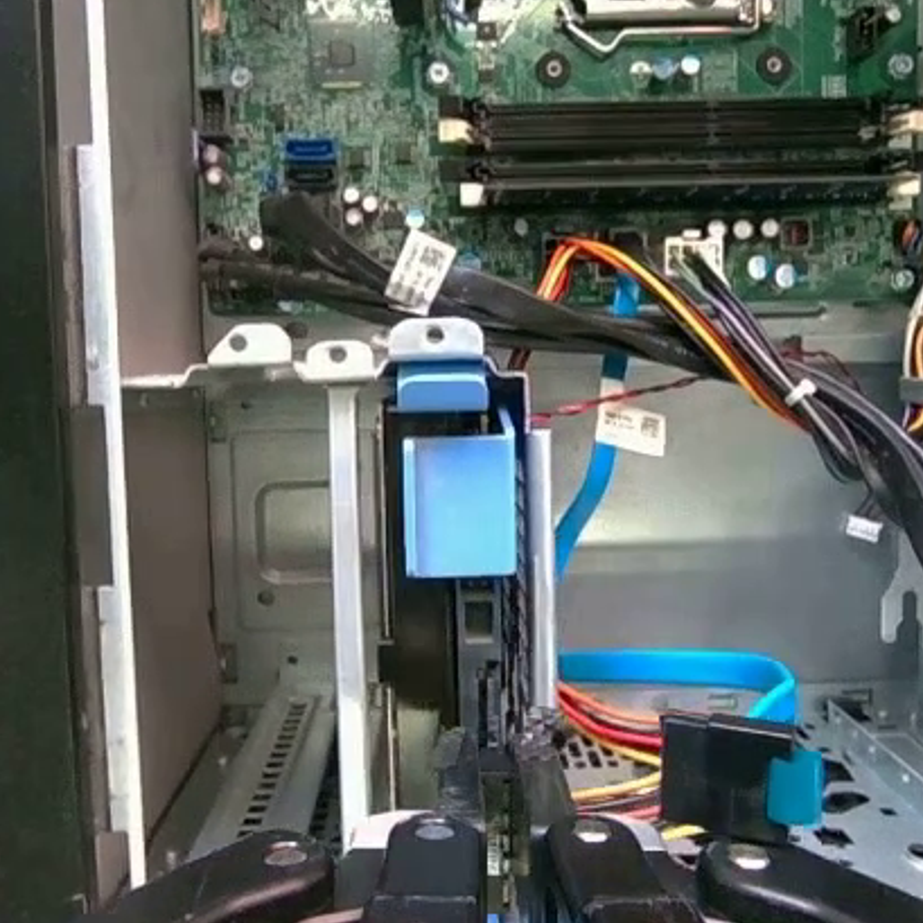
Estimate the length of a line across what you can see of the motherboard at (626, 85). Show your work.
Real span ≈ 24.3 cm
Endpoints: (197, 85), (917, 85)
Span in the image = 917 − 197 = 720 px
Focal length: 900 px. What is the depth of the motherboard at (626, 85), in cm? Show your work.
Depth = focal length × real span ÷ span in the image = 900 × 24.3 ÷ 720 = 30.4 cm
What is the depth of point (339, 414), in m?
0.168
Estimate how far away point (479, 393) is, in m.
0.161
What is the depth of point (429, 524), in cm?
16.7
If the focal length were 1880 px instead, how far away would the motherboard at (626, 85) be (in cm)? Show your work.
Depth = focal length × real span ÷ span in the image = 1880 × 24.3 ÷ 720 = 63.5 cm
